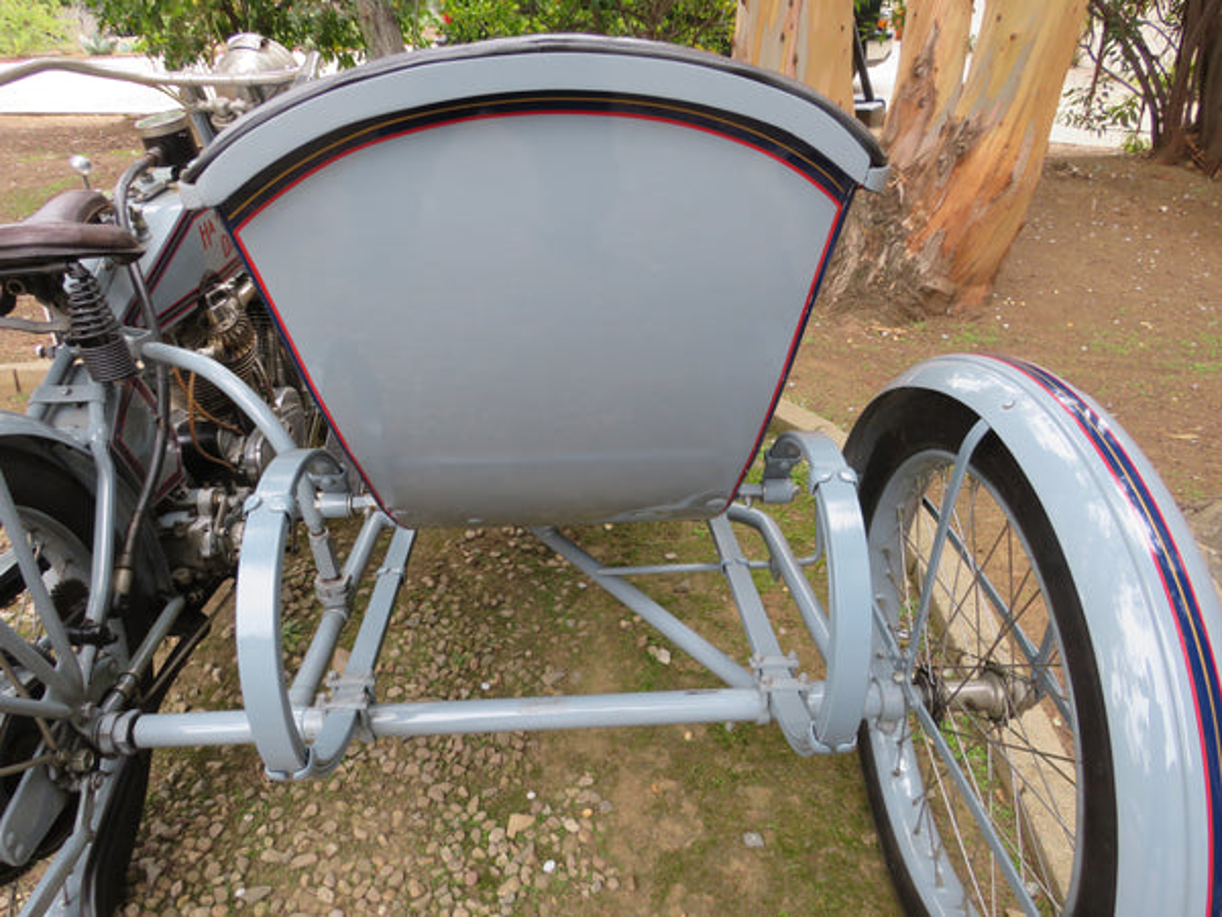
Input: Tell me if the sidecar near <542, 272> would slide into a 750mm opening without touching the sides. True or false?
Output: True
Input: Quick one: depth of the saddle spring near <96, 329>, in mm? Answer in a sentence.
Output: The saddle spring near <96, 329> sits 1129mm from the camera.
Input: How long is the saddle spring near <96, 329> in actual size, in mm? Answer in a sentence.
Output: Measured end to end, the saddle spring near <96, 329> is approximately 152mm.
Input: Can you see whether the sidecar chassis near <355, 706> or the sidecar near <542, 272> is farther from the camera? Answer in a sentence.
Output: In this photo, of the sidecar chassis near <355, 706> and the sidecar near <542, 272>, the more distant one is the sidecar chassis.
